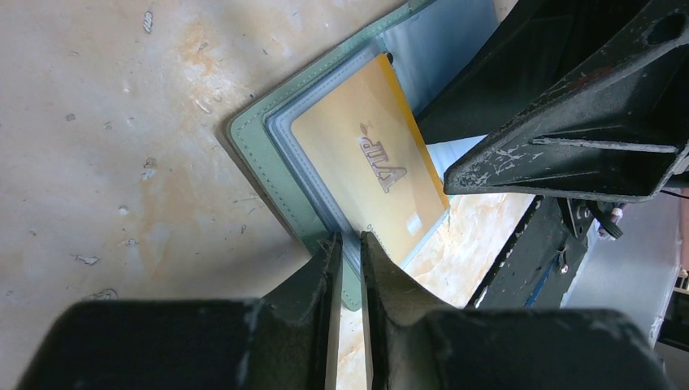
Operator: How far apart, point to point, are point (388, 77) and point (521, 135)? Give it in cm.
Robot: 5.8
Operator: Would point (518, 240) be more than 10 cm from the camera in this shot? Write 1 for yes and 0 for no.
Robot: 1
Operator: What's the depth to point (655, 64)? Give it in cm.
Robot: 11.4
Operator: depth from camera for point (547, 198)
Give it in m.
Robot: 0.288
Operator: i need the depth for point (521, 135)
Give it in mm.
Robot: 126
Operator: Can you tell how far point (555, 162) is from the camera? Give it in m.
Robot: 0.138
